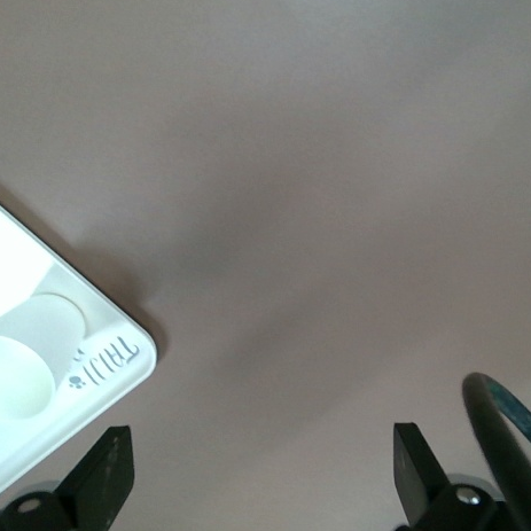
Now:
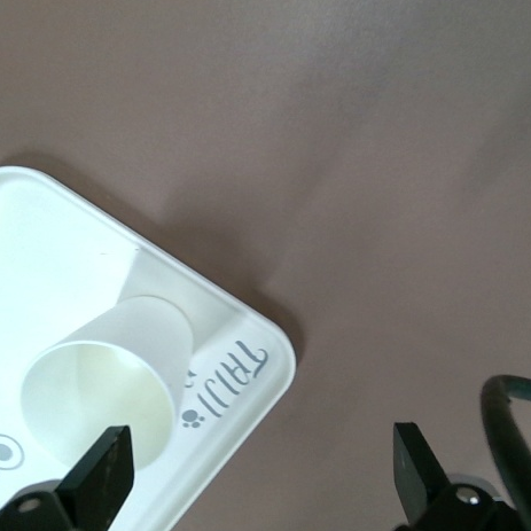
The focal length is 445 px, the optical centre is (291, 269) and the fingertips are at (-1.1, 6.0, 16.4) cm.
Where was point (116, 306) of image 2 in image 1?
[29, 301]
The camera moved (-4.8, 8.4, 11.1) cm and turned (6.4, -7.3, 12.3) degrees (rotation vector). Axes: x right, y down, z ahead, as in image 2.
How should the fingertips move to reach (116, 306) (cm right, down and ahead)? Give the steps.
In image 1: (29, 301)
Lens distortion: small
With the camera's turn undone = (29, 301) rotated by (-6.4, 7.3, -12.3) degrees = (113, 395)
Disparity in y = 395 − 306 = 89 px
Pixels from centre = 395 − 269 = 126 px
Depth = (focal length × move down − pixels from centre × move ahead) / disparity = (445 × 8.4 − 126 × 11.1) / 89 = (3738 − 1398.6) / 89 = 2339.4 / 89 = 26.3 cm
Right of the camera = (x − centre x) × depth / focal length = (116 − 291) × 26.3 / 445 = -10.3 cm
Down from the camera = (y − centre y) × depth / focal length = (306 − 269) × 26.3 / 445 = 2.2 cm
From the fingertips = (right, down, depth) − fingertips = (-10.3, 2.2, 26.3) − (-1.1, 6.0, 16.4) = (-9.2, -3.8, 9.9) cm
Would the fingertips close on that exact spot? no
